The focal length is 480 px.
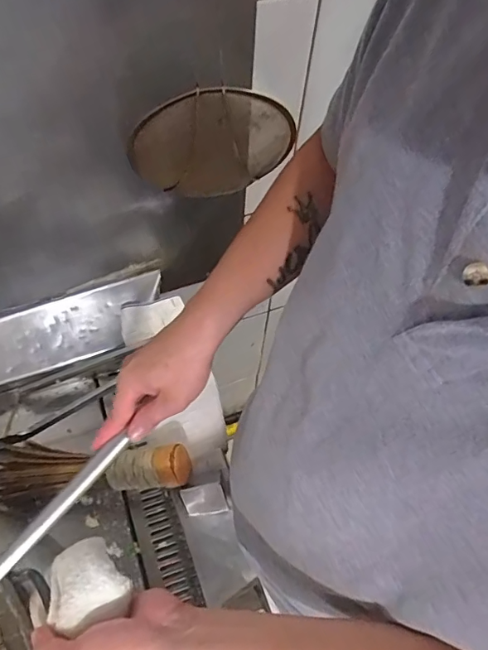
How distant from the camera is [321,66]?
1.900ft

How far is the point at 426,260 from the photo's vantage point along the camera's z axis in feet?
0.778

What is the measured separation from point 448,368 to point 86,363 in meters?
0.604

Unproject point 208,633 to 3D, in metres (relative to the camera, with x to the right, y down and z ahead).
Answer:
(-0.025, 0.219, 0.329)

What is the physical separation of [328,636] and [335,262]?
244mm

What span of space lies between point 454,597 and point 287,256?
0.972 ft

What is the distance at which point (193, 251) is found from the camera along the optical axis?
0.766 m

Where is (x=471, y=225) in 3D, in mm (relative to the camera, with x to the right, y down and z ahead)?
(95, -41, 205)

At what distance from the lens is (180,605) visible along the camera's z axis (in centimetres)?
35.8

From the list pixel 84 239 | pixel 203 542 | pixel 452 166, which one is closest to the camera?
pixel 452 166

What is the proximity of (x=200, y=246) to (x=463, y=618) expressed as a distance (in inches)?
24.14

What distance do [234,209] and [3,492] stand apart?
1.700 ft

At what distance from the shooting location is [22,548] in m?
0.419

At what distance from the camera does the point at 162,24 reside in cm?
48.2

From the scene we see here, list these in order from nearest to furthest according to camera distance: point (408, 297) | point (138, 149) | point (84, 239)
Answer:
point (408, 297)
point (138, 149)
point (84, 239)

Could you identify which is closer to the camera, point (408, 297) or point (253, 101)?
point (408, 297)

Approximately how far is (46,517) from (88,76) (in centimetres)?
44.4

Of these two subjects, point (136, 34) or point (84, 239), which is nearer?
point (136, 34)

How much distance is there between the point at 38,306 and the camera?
714 millimetres

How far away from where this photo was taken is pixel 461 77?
21.7 cm

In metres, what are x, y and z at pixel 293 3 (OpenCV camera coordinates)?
(0.051, -0.330, 0.509)

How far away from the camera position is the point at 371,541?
12.20 inches
